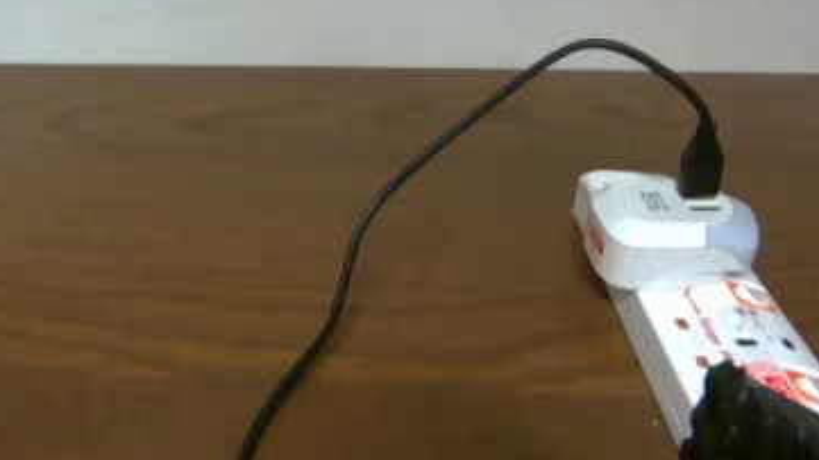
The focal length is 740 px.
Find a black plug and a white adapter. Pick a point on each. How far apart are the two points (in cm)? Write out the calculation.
Black plug: pixel (702, 166), depth ≈ 32.8 cm
White adapter: pixel (670, 245), depth ≈ 32.0 cm
Difference in the image plane ≈ 3.9 cm
Depth difference = 32.8 - 32.0 = 0.8 cm
Distance = √(difference in the image plane² + depth difference²) = √(3.9² + 0.8²) = 4.0 cm
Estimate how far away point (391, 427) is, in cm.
29.9
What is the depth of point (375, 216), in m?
0.428
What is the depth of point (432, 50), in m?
0.611
